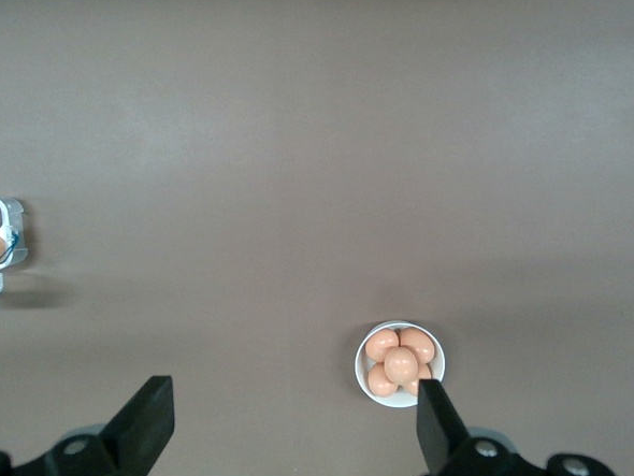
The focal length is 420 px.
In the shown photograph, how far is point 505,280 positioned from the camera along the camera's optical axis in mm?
566

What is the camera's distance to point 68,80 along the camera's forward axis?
22.09 inches

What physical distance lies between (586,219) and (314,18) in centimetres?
44.8

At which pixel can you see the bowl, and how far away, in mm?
[363,376], 563 mm

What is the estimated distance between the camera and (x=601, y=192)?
0.541 m

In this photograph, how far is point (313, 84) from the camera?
54.3cm

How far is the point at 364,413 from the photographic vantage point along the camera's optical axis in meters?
0.605

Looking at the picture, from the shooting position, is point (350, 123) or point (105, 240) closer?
point (350, 123)

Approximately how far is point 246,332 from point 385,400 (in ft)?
0.699

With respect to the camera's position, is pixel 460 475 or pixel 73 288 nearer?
pixel 460 475

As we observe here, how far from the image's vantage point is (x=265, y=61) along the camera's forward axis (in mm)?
542

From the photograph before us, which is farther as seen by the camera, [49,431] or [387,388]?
[49,431]

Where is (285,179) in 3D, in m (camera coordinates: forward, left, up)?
(0.563, 0.042, 0.078)

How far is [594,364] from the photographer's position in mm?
574

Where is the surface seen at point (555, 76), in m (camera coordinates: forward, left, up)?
(0.524, -0.308, 0.208)

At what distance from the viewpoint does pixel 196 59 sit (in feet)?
1.795

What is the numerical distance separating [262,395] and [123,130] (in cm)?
42.2

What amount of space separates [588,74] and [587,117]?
0.054 meters

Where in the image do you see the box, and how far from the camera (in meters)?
(3, 226), 0.563 meters
